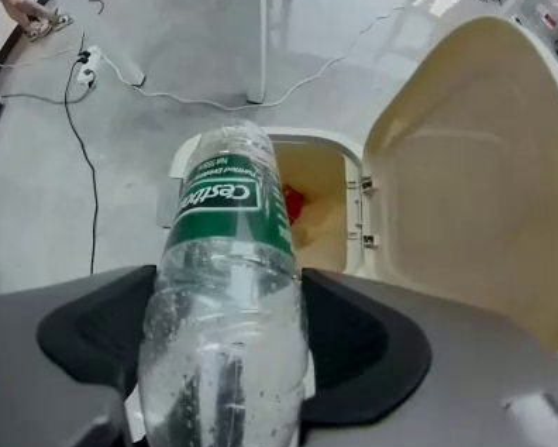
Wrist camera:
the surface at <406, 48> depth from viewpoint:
68.8 cm
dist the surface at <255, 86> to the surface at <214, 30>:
37.9 cm
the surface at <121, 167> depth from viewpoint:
55.2 cm
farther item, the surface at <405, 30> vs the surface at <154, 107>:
The surface at <405, 30>
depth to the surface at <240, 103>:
60.4 cm
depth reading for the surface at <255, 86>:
53.8 cm
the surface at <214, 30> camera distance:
57.3 cm
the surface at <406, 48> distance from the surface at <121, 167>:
125.0 cm
